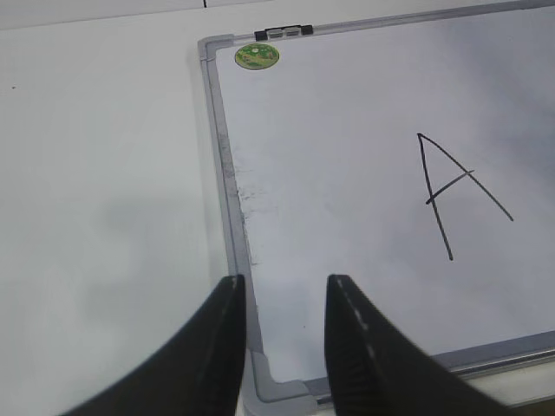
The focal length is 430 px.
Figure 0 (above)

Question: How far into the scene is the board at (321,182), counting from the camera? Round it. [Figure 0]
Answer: About 40cm.

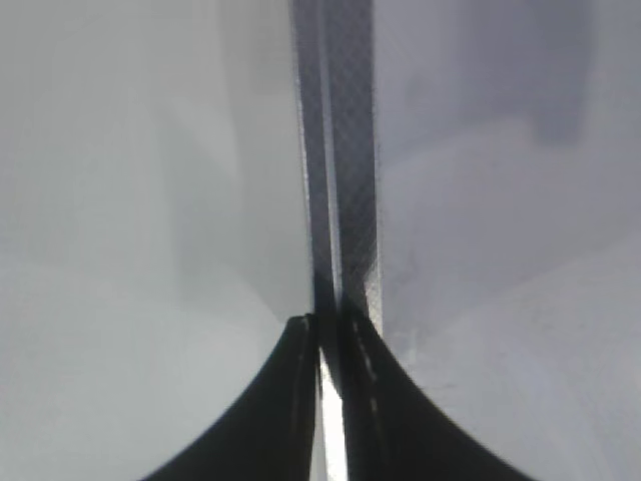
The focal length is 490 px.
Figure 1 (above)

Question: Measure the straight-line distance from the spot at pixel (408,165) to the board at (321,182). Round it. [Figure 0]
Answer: About 9cm.

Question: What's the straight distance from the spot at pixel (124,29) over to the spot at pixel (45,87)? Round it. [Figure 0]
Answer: About 14cm.

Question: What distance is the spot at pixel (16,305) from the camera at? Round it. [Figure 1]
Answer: About 13cm.

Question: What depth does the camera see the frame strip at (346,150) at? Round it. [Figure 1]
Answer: About 11cm.

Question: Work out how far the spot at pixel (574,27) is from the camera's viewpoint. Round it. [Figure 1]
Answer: About 11cm.

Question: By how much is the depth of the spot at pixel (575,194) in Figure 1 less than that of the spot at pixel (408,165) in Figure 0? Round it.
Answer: 29cm.

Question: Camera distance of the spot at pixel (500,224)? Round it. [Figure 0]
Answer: About 36cm.

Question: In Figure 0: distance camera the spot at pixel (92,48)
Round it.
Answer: About 55cm.

